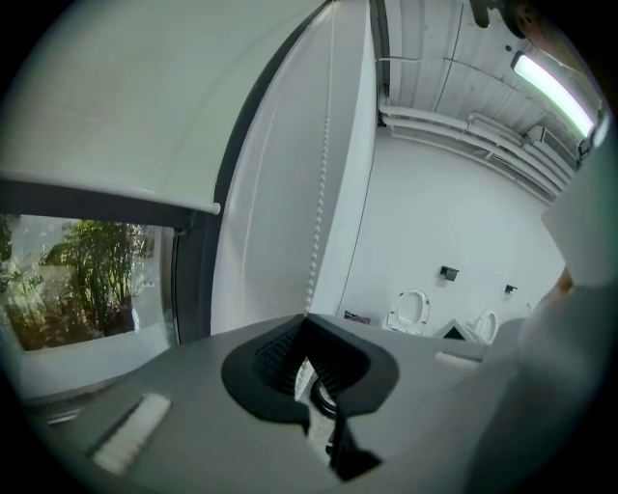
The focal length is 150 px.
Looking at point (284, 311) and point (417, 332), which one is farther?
point (417, 332)

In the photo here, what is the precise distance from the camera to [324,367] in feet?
0.264

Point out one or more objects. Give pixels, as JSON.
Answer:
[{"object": "chain", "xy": [321, 193]}]

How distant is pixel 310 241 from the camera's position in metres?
0.207

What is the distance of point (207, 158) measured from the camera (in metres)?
0.211

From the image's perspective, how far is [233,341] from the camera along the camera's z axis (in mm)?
66

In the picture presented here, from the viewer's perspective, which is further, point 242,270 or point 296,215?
point 242,270

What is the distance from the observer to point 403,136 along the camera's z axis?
1384 millimetres

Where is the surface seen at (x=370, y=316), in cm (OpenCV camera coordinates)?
(72.1, 80.4, 145.1)

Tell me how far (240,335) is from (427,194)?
6.751 ft

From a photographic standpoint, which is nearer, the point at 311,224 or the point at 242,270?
the point at 311,224

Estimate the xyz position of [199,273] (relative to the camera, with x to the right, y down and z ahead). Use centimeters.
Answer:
(-22.3, 6.0, 26.5)

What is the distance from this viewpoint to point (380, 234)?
1.528 metres

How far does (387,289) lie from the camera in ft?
4.800

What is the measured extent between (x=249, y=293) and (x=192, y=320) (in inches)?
8.07

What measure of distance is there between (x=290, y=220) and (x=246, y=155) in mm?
183

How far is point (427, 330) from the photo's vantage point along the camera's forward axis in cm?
111.9

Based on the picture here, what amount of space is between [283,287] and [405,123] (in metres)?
2.112
